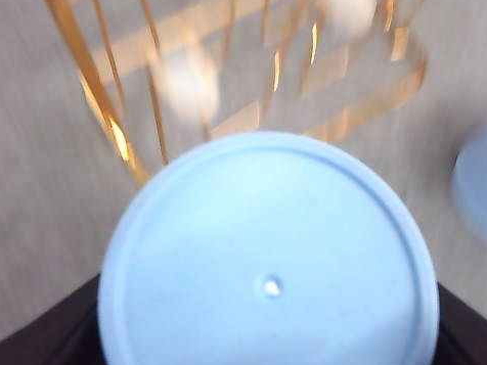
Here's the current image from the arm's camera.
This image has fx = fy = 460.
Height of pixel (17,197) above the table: 0.0 cm
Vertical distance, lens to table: 31.6 cm
